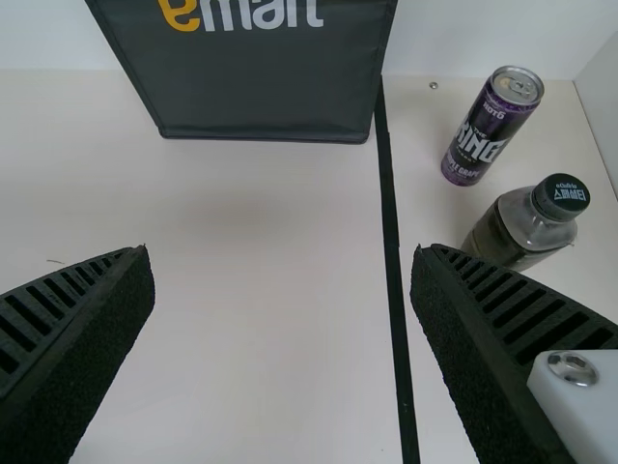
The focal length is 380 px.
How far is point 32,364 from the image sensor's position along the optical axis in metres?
0.07

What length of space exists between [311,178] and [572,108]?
41.7cm

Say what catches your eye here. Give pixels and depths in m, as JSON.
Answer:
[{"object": "can", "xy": [487, 130], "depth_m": 0.412}]

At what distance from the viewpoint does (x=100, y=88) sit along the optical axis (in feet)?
1.88

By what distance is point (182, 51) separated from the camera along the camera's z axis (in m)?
0.39

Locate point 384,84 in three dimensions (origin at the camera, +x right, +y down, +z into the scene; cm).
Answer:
(11.6, -22.6, 58.3)

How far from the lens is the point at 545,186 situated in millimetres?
320

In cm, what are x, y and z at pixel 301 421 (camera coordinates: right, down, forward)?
(-0.8, 19.4, 38.5)

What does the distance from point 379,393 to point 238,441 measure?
151 millimetres

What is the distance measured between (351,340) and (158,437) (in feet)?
0.72

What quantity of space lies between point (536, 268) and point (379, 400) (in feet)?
0.83

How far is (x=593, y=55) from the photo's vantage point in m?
0.56

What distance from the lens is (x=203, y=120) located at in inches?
19.62

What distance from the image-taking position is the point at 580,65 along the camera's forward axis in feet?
1.87

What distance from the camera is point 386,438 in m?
0.38

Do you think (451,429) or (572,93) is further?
(572,93)

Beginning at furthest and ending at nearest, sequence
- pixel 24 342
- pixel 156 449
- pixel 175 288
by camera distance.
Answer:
pixel 175 288, pixel 156 449, pixel 24 342

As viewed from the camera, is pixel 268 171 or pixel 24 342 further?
pixel 268 171
